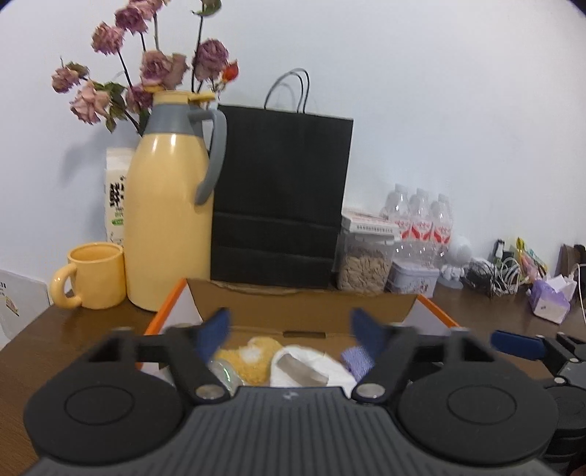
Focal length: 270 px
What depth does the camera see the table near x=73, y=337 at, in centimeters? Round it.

25 centimeters

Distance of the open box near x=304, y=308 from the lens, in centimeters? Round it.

35 centimeters

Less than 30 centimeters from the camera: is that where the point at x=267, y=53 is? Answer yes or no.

no

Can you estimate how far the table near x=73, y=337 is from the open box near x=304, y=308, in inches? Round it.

12 inches

